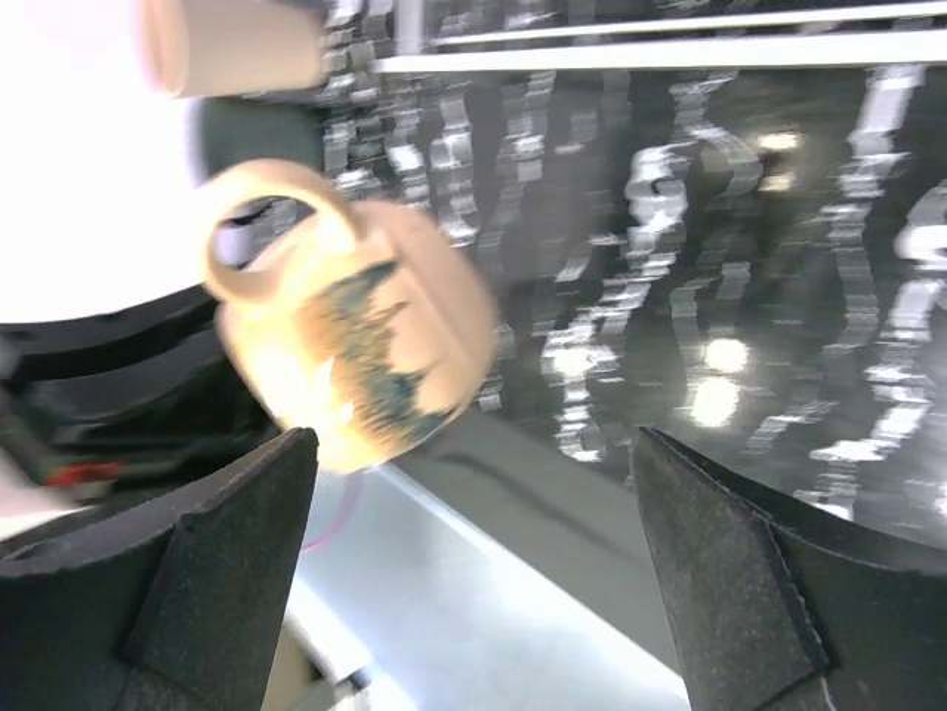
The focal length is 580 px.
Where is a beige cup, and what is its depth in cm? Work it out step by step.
Location: (209, 48)
Edges: (142, 48), (324, 48)
Size in pixels = 324 − 142 = 182 px
Physical size ≈ 14.0 cm
Depth = focal length × physical size ÷ size in pixels = 580 × 14.0 ÷ 182 = 44.6 cm
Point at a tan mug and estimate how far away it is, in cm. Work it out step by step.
Location: (357, 326)
Edges: (242, 163), (436, 430)
Size in pixels = √((436 − 242)² + (430 − 163)²) = 330 px
Physical size ≈ 11.2 cm
Depth = focal length × physical size ÷ size in pixels = 580 × 11.2 ÷ 330 = 19.7 cm
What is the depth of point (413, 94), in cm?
43.1
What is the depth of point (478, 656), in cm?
56.7
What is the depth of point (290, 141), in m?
0.501
